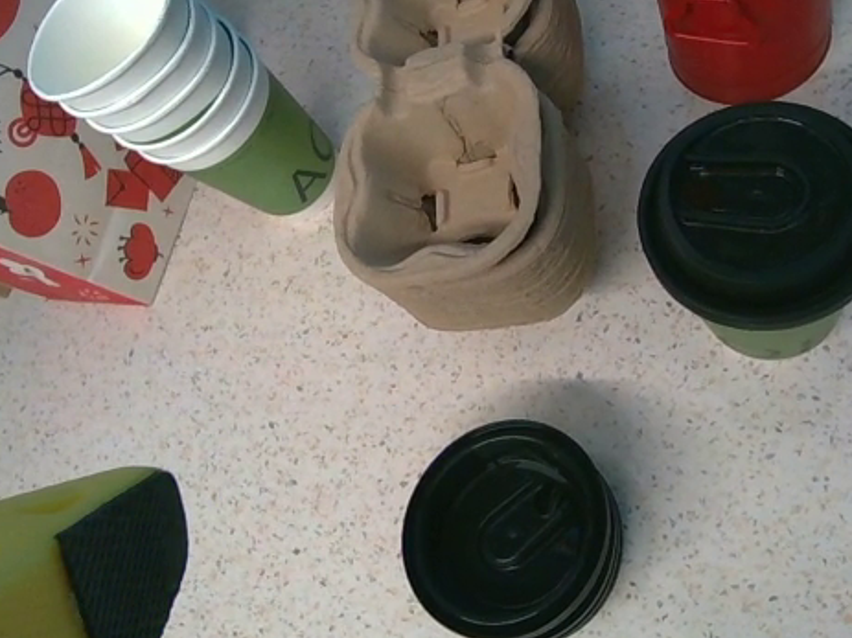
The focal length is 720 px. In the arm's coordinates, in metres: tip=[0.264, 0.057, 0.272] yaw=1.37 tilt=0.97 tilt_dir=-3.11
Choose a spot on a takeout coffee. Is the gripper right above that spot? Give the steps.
Takeout coffee: pixel (766, 219)
Going straight down, the gripper lands at: (726, 568)
Error right in the picture ≈ 0.039 m
Error up in the picture ≈ 0.106 m
Picture right, in the arm's axes = (cos(yaw), sin(yaw)) = (cos(1.37), sin(1.37)) = (0.199, 0.980)
Picture up, in the arm's axes = (-sin(yaw), cos(yaw)) = (-0.980, 0.199)
Move = error right * picture right + error up * picture up = 0.039 * (0.199, 0.980) + 0.106 * (-0.980, 0.199) = (-0.096, 0.059) m
Target = tip + move = (0.264, 0.057) + (-0.096, 0.059) = (0.168, 0.116) m
Length of the move = sqrt((-0.096)^2 + 0.059^2) = 0.113 m
Lined up (within 0.02 m)? 0.113 >= 0.02, so no
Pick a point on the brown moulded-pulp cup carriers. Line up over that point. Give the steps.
Brown moulded-pulp cup carriers: pixel (462, 155)
Going straight down, the gripper lands at: (726, 568)
Error right in the picture ≈ -0.097 m
Error up in the picture ≈ 0.190 m
Picture right, in the arm's axes = (cos(yaw), sin(yaw)) = (cos(1.37), sin(1.37)) = (0.199, 0.980)
Picture up, in the arm's axes = (-sin(yaw), cos(yaw)) = (-0.980, 0.199)
Move = error right * picture right + error up * picture up = -0.097 * (0.199, 0.980) + 0.190 * (-0.980, 0.199) = (-0.206, -0.057) m
Target = tip + move = (0.264, 0.057) + (-0.206, -0.057) = (0.058, 0.000) m
Length of the move = sqrt((-0.206)^2 + (-0.057)^2) = 0.214 m
Lined up before moving (within 0.02 m)? 0.214 >= 0.02, so no
